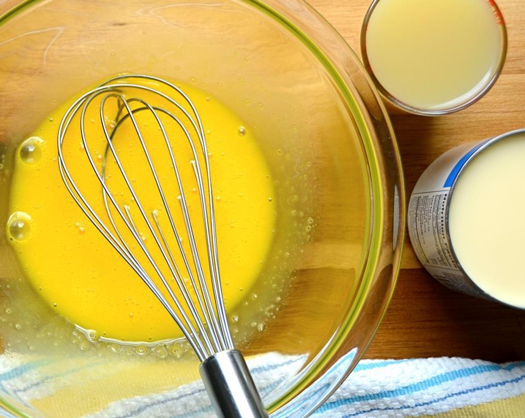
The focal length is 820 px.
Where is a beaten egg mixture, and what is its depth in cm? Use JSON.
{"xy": [92, 258], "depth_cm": 39.6}
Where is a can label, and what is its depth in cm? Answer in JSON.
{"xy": [436, 220], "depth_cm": 35.6}
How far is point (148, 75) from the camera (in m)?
0.394
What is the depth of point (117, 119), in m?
0.397
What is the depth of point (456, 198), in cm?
35.6
